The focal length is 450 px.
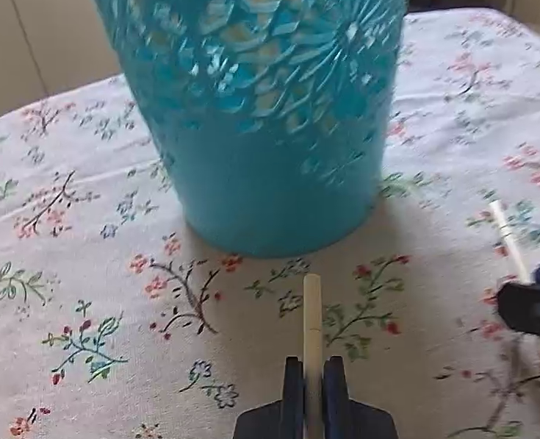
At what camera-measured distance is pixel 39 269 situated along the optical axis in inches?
8.31

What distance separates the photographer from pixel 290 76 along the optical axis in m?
0.13

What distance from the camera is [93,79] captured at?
1.05 metres

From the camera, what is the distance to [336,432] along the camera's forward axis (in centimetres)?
8.6

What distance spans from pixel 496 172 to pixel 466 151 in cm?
2.3

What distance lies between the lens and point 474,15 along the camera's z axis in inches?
14.80

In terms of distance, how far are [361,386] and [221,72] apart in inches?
4.54

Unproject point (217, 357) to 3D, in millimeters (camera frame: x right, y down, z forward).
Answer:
(-21, 53, 168)

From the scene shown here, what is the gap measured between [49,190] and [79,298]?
0.09 metres

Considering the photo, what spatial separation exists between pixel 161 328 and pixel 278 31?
124 millimetres

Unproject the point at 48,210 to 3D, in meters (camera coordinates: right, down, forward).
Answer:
(-0.130, -0.007, 0.243)

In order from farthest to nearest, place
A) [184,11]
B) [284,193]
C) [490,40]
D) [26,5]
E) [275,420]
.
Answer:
[26,5] → [490,40] → [284,193] → [184,11] → [275,420]

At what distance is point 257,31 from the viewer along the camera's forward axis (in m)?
0.12

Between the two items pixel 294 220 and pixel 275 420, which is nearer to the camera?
pixel 275 420

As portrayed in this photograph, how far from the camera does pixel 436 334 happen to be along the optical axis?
162mm

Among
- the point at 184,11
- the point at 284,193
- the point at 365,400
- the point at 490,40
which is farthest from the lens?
the point at 490,40

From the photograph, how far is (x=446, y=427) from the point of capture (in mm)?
134

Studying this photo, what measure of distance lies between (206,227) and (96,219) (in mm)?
74

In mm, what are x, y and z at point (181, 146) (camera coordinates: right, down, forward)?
(-33, -27, 164)

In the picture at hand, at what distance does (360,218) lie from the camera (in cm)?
20.4

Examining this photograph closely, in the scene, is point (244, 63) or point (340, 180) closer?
point (244, 63)

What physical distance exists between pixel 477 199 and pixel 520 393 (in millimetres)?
104

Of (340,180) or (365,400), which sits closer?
(365,400)
